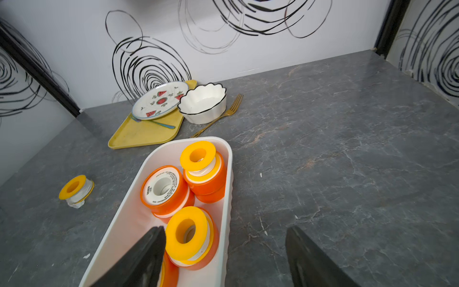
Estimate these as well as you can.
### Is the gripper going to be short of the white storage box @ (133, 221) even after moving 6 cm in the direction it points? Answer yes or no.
yes

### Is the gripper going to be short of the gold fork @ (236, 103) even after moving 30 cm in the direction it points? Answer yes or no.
yes

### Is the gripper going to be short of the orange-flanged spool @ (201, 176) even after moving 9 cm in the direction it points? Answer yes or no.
yes

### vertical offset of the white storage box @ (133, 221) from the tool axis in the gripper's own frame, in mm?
It's 123 mm down in the gripper's frame.

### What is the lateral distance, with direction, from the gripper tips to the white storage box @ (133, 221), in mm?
Roughly 142 mm left.

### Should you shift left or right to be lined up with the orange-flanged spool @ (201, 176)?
Left, as far as I can tell.

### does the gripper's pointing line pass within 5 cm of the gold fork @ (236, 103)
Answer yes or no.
yes

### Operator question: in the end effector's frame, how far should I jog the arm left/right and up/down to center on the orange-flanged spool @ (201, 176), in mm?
Move 37 mm left and 62 mm down.

